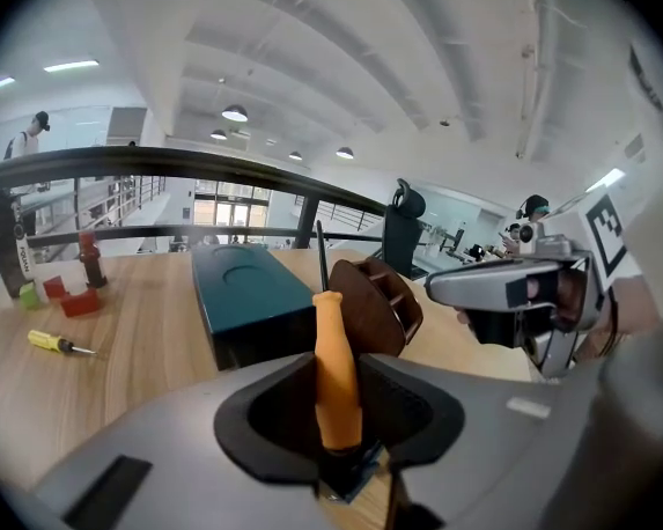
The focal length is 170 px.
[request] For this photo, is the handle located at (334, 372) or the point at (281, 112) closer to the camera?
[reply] handle located at (334, 372)
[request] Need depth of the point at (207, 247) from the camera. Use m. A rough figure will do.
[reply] 0.3
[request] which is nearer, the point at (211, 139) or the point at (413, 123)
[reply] point at (413, 123)
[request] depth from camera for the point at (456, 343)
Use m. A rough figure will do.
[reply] 0.3
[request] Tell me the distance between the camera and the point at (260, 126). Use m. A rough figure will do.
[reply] 4.6
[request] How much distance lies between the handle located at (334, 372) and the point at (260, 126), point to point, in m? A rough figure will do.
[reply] 6.9
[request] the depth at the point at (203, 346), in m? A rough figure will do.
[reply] 0.2
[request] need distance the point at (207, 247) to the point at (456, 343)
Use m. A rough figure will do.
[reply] 0.6
